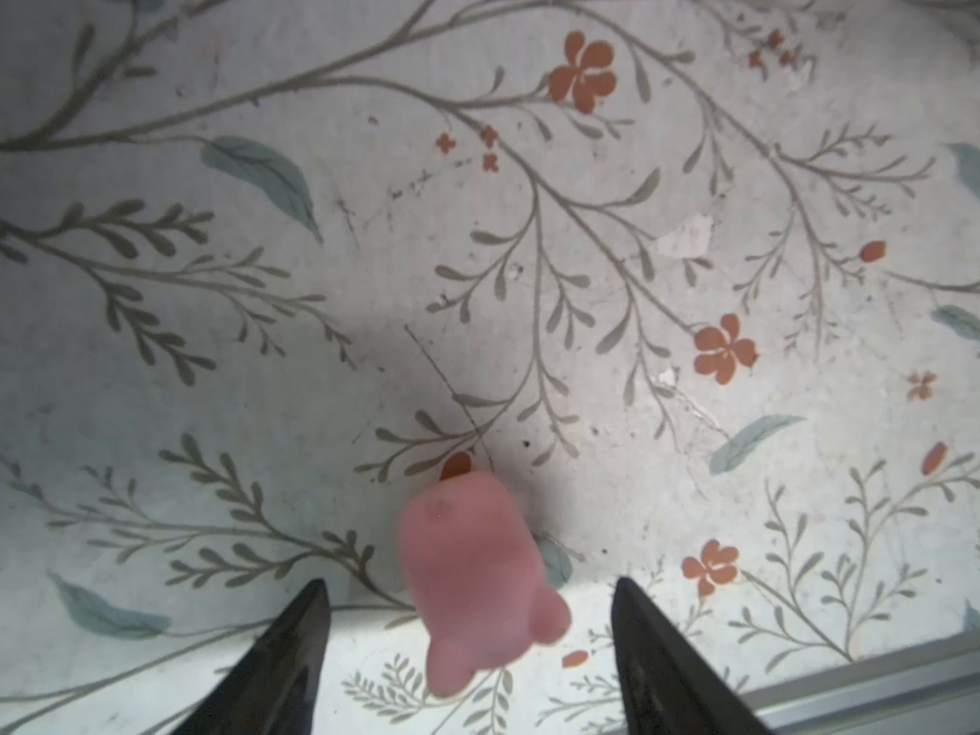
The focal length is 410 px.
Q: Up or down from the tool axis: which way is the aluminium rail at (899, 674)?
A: down
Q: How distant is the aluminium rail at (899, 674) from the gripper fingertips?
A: approx. 0.178 m
